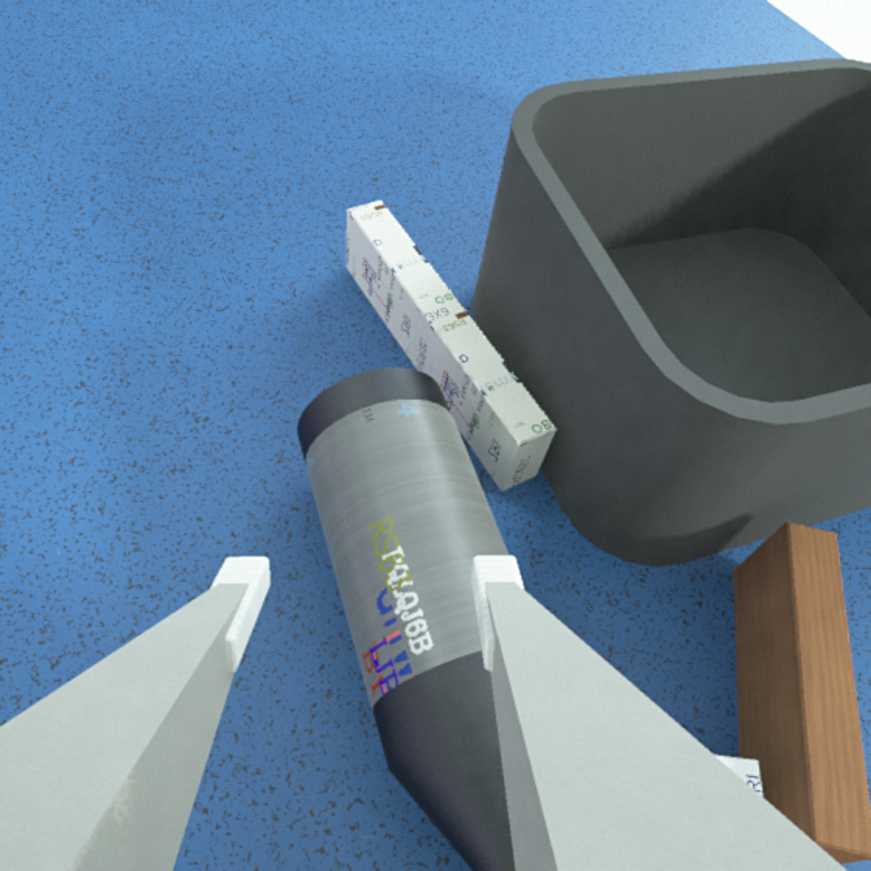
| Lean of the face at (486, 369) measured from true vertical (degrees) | 90 degrees |
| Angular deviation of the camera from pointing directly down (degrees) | 35 degrees |
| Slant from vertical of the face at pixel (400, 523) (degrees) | 73 degrees |
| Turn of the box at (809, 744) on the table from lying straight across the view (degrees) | 79 degrees |
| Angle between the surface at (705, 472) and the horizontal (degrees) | 90 degrees |
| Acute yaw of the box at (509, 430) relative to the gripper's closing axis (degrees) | 60 degrees |
